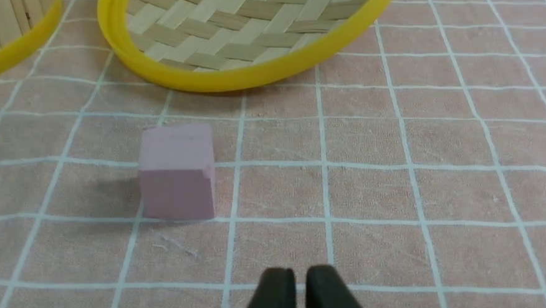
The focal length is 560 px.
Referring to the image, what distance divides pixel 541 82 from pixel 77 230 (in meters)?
0.309

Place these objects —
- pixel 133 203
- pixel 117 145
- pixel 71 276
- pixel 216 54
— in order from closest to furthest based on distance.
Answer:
pixel 71 276
pixel 133 203
pixel 117 145
pixel 216 54

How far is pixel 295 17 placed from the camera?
38.4cm

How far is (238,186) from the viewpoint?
0.308 metres

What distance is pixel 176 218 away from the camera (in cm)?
28.9

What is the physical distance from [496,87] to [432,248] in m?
0.154

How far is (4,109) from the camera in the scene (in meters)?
0.360

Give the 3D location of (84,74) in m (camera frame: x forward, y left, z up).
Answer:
(0.390, 0.129, 0.054)

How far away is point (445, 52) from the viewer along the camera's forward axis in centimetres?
41.1

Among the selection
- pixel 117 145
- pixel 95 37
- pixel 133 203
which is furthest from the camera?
pixel 95 37

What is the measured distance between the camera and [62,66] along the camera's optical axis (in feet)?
1.302

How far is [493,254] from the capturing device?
0.898ft

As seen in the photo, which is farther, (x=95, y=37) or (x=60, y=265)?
(x=95, y=37)

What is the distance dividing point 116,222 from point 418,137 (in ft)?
0.592

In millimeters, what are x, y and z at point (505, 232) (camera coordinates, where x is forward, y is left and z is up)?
(284, -117, -40)

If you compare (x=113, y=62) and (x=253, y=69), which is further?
(x=113, y=62)

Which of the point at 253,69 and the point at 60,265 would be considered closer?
the point at 60,265

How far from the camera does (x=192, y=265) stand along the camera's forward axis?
0.269m

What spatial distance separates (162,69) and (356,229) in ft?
0.561

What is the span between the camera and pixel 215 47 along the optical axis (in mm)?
397

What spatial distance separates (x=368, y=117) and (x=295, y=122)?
0.153 ft

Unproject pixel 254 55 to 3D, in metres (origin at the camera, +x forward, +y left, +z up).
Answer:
(0.379, 0.012, 0.065)

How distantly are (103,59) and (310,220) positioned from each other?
207 millimetres
